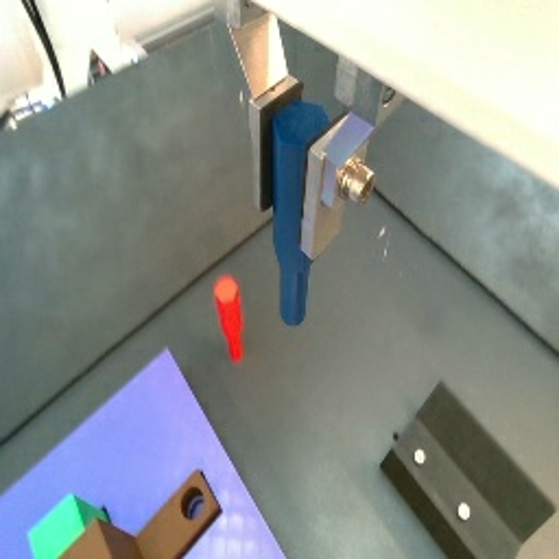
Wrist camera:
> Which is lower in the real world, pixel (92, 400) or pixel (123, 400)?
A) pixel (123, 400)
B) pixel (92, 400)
B
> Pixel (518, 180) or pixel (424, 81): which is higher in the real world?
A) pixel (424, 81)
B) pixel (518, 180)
A
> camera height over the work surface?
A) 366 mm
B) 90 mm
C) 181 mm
A
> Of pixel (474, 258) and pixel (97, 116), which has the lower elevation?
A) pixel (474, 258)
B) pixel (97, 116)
A
